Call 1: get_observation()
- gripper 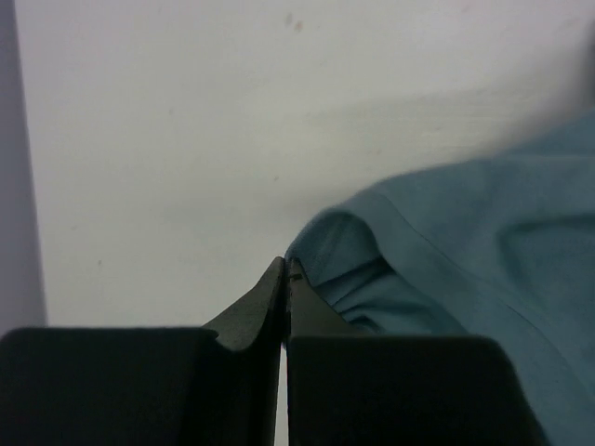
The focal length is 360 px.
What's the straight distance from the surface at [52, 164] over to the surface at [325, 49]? About 31.9 centimetres.
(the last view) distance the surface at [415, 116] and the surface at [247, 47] About 16.1 centimetres.
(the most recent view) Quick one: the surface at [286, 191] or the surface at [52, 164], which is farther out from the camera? The surface at [52, 164].
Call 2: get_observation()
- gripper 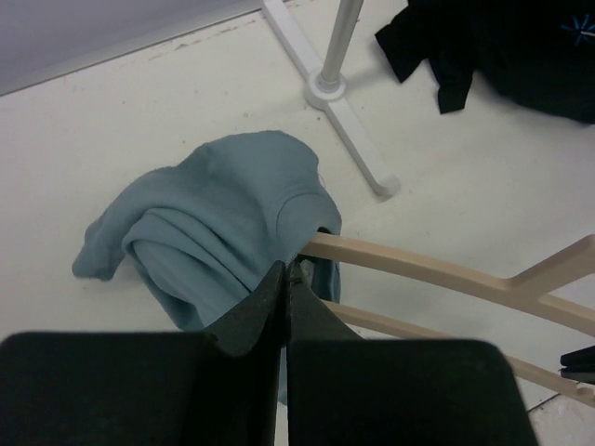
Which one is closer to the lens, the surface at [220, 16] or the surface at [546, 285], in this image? The surface at [546, 285].
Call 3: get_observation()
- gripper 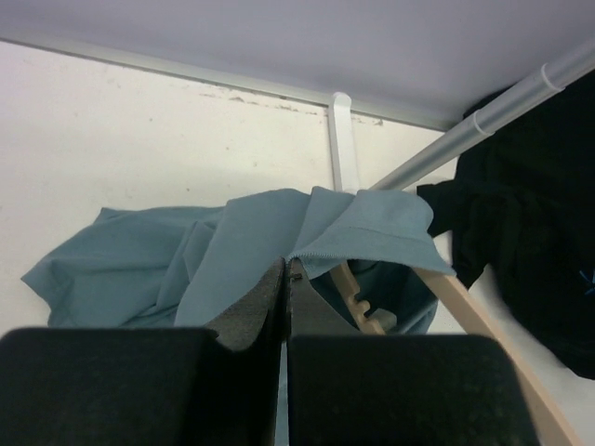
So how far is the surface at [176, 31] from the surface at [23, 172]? About 26.2 centimetres.
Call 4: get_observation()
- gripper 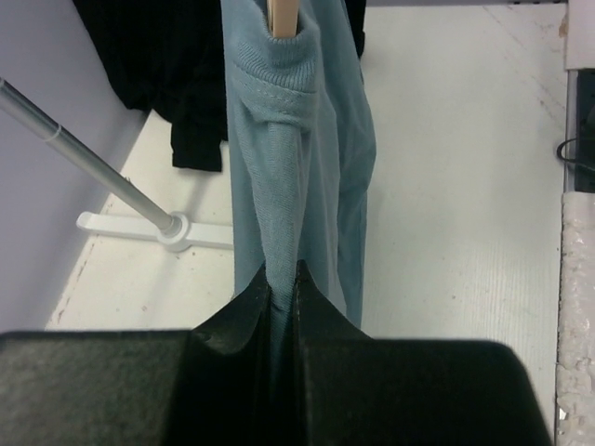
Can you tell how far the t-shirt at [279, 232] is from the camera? About 12.0 centimetres.
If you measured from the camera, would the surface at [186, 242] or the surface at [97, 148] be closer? The surface at [186, 242].
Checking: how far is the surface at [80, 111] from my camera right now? About 61.5 centimetres.
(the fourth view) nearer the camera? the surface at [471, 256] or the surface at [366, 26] The surface at [471, 256].
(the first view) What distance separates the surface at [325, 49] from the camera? About 30.8 centimetres.
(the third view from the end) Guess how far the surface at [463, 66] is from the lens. About 55.5 centimetres.
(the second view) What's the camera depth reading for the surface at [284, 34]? About 55.0 centimetres.
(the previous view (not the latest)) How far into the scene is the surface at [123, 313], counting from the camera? About 38.5 centimetres.
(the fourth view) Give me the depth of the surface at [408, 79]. About 59.8 centimetres.
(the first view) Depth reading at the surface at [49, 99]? About 38.4 centimetres.
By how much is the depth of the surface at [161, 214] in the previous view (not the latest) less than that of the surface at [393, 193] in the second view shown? 8.8 centimetres.
